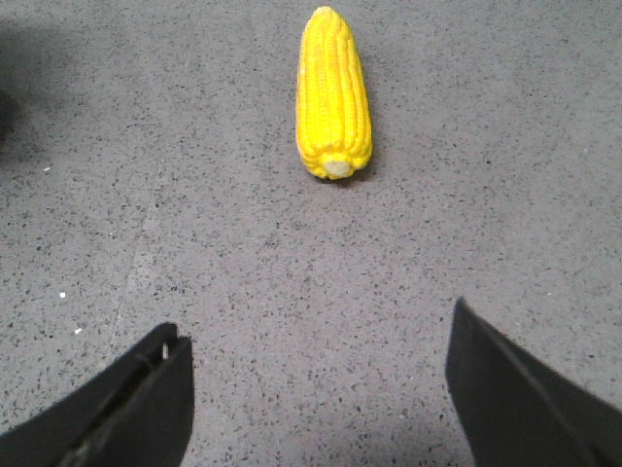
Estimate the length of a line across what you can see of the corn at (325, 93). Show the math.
Actual size ≈ 4.9 cm
Edge pixels: (296, 93), (365, 93)
Size in pixels = 365 − 296 = 69 px
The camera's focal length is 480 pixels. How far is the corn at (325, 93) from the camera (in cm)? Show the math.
Depth = focal length × actual size / size in pixels = 480 × 4.9 / 69 = 34.1 cm
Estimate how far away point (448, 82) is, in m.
0.401
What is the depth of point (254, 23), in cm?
45.1
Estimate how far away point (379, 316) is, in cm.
27.9
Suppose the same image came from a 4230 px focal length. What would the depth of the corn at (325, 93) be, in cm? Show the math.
Depth = focal length × actual size / size in pixels = 4230 × 4.9 / 69 = 300.4 cm
